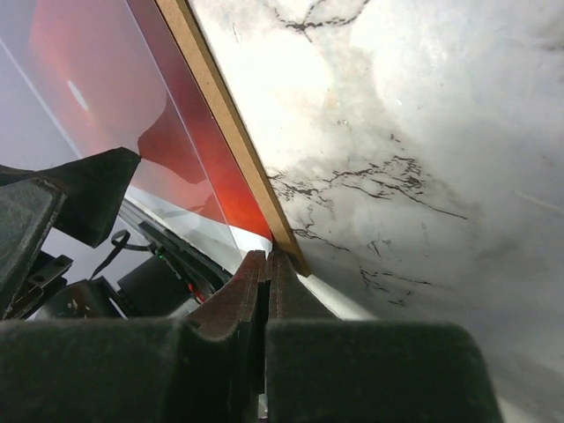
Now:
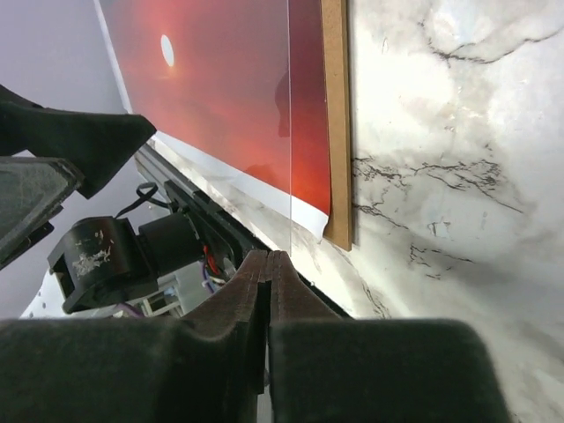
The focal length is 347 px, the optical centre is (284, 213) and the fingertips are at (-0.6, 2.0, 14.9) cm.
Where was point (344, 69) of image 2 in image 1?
[212, 73]
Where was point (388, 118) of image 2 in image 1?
[277, 123]
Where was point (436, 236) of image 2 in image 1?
[381, 257]
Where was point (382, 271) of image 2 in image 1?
[343, 300]
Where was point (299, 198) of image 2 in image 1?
[239, 228]
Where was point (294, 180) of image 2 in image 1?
[225, 209]
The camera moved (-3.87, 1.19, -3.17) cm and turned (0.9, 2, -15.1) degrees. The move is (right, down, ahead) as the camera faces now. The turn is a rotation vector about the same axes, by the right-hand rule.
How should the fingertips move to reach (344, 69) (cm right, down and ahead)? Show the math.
Match in image 1: (212, 73)
Lens distortion: small
Corrected for the turn = (212, 73) rotated by (-0.9, -2, 15.1) degrees = (238, 63)
Shift in x = 238 - 344 = -106 px
Pixels from centre = 238 - 284 = -46 px
Depth = (focal length · move right - pixels from centre · move ahead) / shift = (347 · (-3.87) - (-46) · (-3.17)) / (-106) = (-1342.89 - 145.82) / (-106) = -1488.71 / (-106) = 14.0 cm
Right of the camera = (x - centre x) · depth / focal length = (344 - 284) · 14.0 / 347 = 2.4 cm
Down from the camera = (y - centre y) · depth / focal length = (69 - 213) · 14.0 / 347 = -5.8 cm
Offset = (right, down, depth) - fingertips = (2.4, -5.8, 14.0) - (-0.6, 2.0, 14.9) = (3.0, -7.8, -0.9) cm
If I closed now, would that point be between the fingertips? no
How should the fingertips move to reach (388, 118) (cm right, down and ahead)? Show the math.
Match in image 1: (277, 123)
Lens distortion: small
Corrected for the turn = (277, 123) rotated by (-0.9, -2, 15.1) degrees = (288, 128)
Shift in x = 288 - 388 = -100 px
Pixels from centre = 288 - 284 = 4 px
Depth = (focal length · move right - pixels from centre · move ahead) / shift = (347 · (-3.87) - 4 · (-3.17)) / (-100) = (-1342.89 - (-12.68)) / (-100) = -1330.21 / (-100) = 13.3 cm
Right of the camera = (x - centre x) · depth / focal length = (388 - 284) · 13.3 / 347 = 4.0 cm
Down from the camera = (y - centre y) · depth / focal length = (118 - 213) · 13.3 / 347 = -3.6 cm
Offset = (right, down, depth) - fingertips = (4.0, -3.6, 13.3) - (-0.6, 2.0, 14.9) = (4.6, -5.6, -1.6) cm
If I closed now, would that point be between the fingertips? no
